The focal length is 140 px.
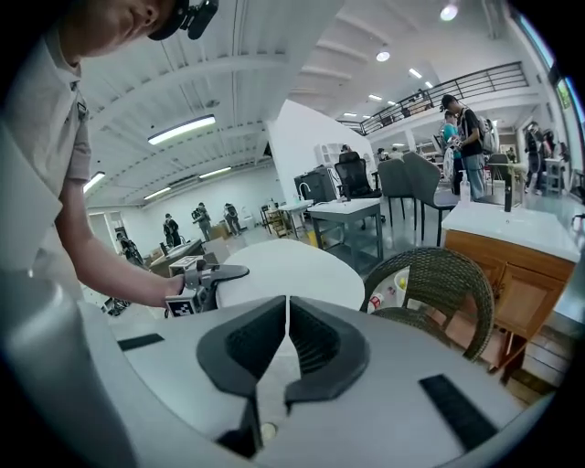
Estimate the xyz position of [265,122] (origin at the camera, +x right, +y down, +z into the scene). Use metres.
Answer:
(-0.579, -2.474, 2.648)

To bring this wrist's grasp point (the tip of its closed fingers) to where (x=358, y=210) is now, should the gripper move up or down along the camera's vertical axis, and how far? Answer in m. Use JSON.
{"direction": "up", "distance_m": 0.210}

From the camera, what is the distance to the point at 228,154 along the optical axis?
4.199 meters

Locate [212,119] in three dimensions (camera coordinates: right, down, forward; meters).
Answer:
(-1.283, -1.819, 1.710)

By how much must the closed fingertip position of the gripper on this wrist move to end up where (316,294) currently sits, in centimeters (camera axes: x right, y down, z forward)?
(5.7, 7.2, 14.4)

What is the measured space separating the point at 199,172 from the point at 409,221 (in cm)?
641.2

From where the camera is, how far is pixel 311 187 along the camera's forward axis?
2.803 meters

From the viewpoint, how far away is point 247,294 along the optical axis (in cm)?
27.2

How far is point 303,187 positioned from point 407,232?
1884 mm

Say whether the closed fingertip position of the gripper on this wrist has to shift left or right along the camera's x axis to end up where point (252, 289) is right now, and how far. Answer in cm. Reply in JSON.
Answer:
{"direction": "left", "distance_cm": 7.7}

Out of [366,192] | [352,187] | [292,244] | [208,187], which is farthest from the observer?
[208,187]

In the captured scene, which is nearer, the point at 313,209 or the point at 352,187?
the point at 313,209

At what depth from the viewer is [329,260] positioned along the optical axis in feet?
1.082

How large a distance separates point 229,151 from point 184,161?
150.8 centimetres

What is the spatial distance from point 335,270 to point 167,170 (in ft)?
17.927

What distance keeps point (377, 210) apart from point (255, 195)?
5363mm

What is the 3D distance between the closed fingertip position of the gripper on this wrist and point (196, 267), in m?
0.260

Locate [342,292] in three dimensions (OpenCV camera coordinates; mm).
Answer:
(99, 119, 243)

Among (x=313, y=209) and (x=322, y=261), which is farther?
(x=313, y=209)

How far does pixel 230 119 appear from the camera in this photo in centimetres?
236.3

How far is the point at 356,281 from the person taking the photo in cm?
25.7

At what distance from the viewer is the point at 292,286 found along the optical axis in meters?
0.280

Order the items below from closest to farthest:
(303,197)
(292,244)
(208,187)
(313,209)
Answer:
1. (292,244)
2. (313,209)
3. (303,197)
4. (208,187)

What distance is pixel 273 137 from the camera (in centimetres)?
275.3

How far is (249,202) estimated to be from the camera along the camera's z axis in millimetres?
5733

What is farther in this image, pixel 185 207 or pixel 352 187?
pixel 185 207

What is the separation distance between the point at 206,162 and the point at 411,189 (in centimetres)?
560.9
